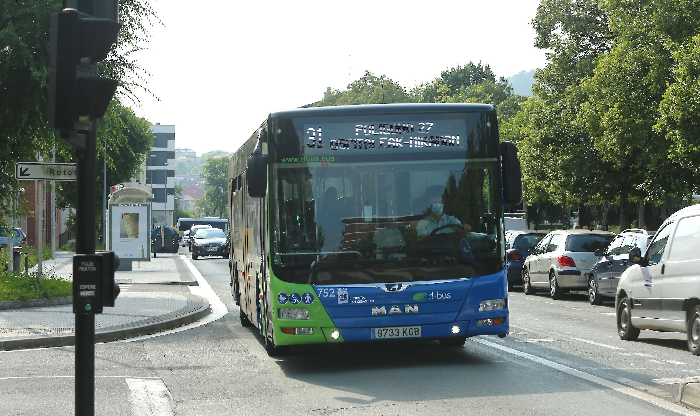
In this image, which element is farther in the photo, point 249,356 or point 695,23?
point 695,23

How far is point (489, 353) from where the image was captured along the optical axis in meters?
9.75

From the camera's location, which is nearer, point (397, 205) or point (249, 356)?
point (397, 205)

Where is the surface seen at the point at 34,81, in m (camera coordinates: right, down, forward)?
(-6.18, -2.48, 15.88)

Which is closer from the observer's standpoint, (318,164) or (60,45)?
(60,45)

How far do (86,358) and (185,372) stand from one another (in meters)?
4.11

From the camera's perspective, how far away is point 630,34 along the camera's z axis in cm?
2538

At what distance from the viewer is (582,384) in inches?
297

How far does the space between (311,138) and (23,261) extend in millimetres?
19252

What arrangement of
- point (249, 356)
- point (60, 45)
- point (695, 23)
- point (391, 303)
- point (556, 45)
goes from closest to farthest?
1. point (60, 45)
2. point (391, 303)
3. point (249, 356)
4. point (695, 23)
5. point (556, 45)

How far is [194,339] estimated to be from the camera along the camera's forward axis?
40.0ft

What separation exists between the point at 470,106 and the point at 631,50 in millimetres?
17823

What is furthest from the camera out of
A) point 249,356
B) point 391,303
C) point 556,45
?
point 556,45

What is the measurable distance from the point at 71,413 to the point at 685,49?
1906cm

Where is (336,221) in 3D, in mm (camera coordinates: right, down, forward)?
(-144, 140, 8414)

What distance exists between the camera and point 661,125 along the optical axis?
66.4ft

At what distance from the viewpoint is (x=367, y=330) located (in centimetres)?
841

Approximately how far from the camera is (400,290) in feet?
27.6

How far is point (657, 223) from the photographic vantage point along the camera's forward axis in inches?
2176

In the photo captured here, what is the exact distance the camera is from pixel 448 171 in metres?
8.75

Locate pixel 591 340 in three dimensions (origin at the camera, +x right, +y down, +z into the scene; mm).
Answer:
(3321, 1824, 11141)

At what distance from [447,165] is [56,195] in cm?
4971

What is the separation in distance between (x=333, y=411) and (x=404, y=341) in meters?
2.46
